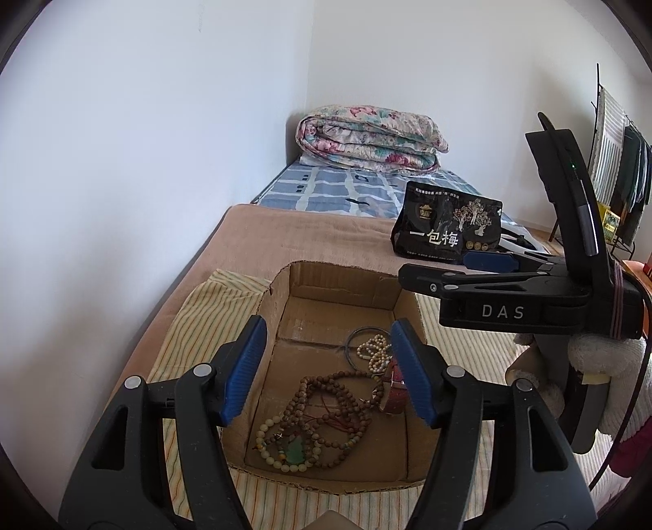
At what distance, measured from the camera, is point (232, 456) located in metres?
0.143

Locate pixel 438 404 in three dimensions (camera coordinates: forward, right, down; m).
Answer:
(0.063, 0.035, 0.046)

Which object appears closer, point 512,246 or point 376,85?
point 512,246

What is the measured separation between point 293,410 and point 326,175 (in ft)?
3.073

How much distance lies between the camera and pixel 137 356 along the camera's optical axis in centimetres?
23.4

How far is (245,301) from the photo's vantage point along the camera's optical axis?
0.344 m

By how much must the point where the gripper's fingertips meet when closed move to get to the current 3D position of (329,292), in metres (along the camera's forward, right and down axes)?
(0.218, 0.003, 0.014)

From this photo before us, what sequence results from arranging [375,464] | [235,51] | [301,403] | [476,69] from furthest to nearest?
[476,69]
[235,51]
[301,403]
[375,464]

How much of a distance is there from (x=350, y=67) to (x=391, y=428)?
1708 mm

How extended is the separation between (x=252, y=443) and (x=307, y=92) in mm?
1688

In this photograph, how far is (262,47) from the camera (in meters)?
0.537

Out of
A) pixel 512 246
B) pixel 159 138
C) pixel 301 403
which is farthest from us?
pixel 512 246

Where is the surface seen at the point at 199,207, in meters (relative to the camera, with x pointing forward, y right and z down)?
(0.438, -0.248, -0.097)

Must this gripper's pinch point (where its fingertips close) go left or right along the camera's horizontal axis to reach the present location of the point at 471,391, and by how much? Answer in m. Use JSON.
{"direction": "right", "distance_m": 0.046}

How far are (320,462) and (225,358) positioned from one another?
0.569 feet

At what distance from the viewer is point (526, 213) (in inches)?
64.59

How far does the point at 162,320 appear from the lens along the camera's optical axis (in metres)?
0.290

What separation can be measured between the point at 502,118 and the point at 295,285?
1.918m

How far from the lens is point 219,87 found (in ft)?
1.321

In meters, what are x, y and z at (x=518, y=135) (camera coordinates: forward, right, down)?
(1.314, 1.449, -0.923)

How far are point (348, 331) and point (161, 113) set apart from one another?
410mm

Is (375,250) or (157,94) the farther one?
(375,250)

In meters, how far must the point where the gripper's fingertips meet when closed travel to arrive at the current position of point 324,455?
0.154

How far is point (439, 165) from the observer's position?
44.16 inches

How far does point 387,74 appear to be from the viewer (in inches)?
49.02

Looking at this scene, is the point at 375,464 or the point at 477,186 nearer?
the point at 375,464

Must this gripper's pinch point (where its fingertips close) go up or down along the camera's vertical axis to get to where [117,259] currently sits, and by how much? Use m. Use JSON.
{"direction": "up", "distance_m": 0.031}
